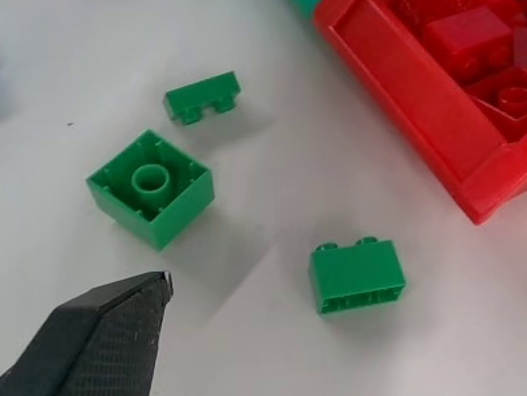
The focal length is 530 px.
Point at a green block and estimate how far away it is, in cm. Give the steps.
Pixel: (154, 190)
Endpoints: (120, 154), (188, 222)
Size in the image = sqrt((188 - 120)^2 + (222 - 154)^2) = 96 px
Real size ≈ 3.5 cm
Distance from the camera = focal length * real size / size in the image = 530 * 3.5 / 96 = 19.3 cm
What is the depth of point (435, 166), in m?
0.205
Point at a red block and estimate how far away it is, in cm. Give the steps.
Pixel: (472, 43)
Endpoints: (459, 13), (481, 73)
Size in the image = sqrt((481 - 459)^2 + (73 - 13)^2) = 64 px
Real size ≈ 2.7 cm
Distance from the camera = focal length * real size / size in the image = 530 * 2.7 / 64 = 22.4 cm
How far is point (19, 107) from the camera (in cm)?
23.6
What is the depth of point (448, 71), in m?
0.210
